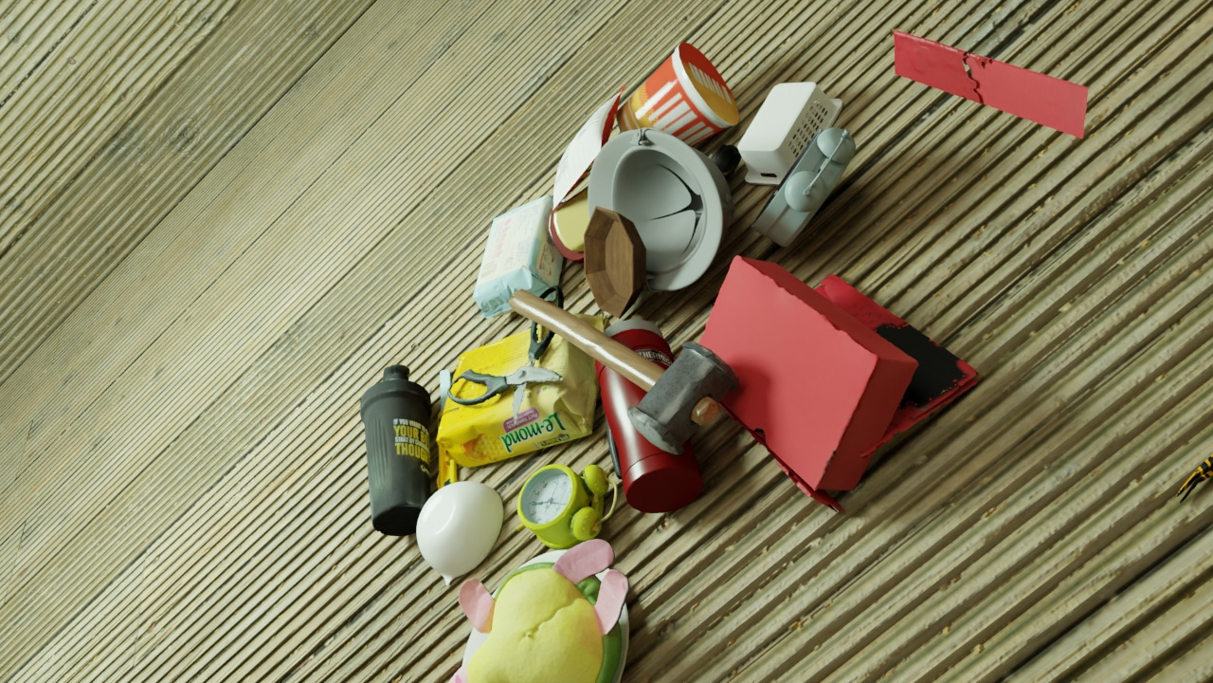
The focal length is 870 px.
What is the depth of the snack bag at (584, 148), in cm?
114.9
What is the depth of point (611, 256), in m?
1.010
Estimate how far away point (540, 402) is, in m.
1.027
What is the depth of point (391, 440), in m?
1.086
